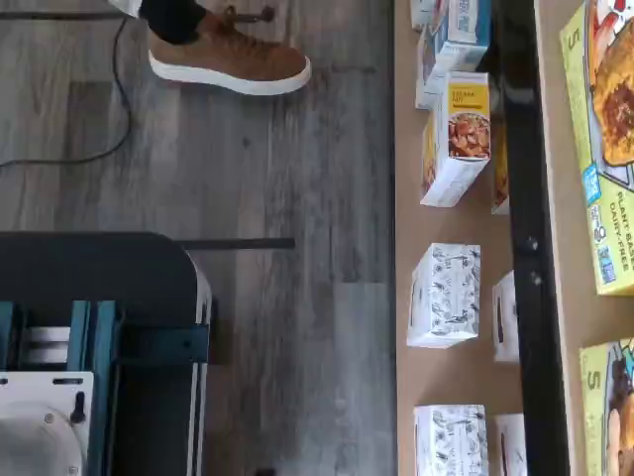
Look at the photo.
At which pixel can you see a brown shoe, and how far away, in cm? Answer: [233, 61], 102.9 cm
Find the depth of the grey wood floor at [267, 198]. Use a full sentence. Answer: The grey wood floor at [267, 198] appears at a camera distance of 106.3 cm.
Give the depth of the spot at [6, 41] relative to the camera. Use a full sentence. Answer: From where the picture was taken, the spot at [6, 41] is about 114.8 cm away.
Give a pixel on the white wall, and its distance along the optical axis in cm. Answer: This image doesn't seem to have a white wall in it.
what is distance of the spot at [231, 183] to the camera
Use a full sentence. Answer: Relative to the camera, the spot at [231, 183] sits at a depth of 107.1 cm.
